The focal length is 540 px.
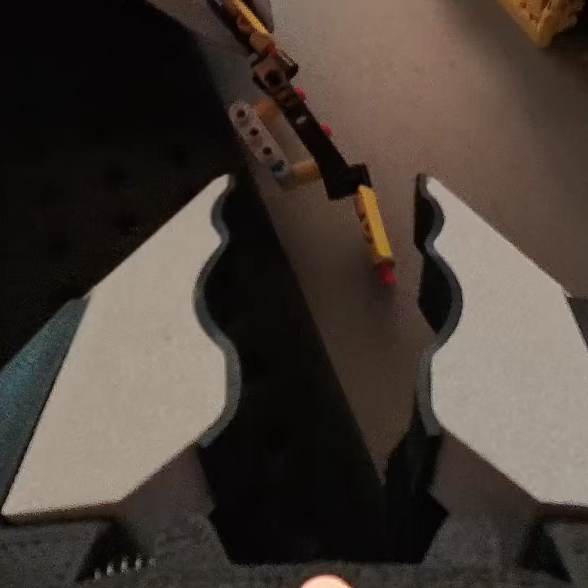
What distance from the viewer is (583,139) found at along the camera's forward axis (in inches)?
7.75

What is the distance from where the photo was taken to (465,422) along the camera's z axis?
0.07 metres

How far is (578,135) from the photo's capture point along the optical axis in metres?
0.20

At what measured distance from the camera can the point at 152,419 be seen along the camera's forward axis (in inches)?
2.99

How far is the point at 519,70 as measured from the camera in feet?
0.70

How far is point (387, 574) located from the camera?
0.06 metres

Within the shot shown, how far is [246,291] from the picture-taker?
0.18 meters

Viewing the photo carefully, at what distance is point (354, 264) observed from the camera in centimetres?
19.6

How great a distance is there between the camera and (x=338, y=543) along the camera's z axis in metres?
0.15
